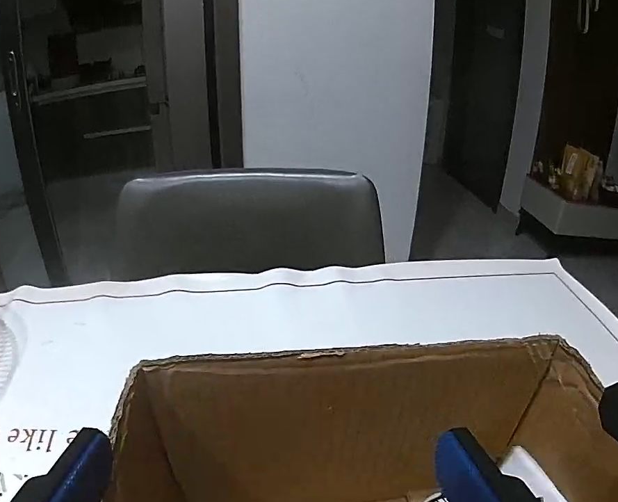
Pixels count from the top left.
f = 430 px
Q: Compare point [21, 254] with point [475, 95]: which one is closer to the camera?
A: Point [21, 254].
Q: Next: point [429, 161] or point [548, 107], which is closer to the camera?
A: Point [548, 107].
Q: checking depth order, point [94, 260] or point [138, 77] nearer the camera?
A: Point [94, 260].
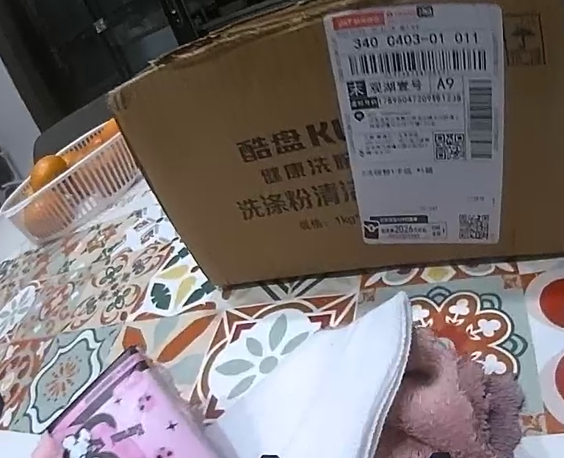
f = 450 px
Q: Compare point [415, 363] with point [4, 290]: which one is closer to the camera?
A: Point [415, 363].
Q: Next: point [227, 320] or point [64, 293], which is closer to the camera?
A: Point [227, 320].
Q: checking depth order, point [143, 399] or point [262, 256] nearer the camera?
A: Point [143, 399].
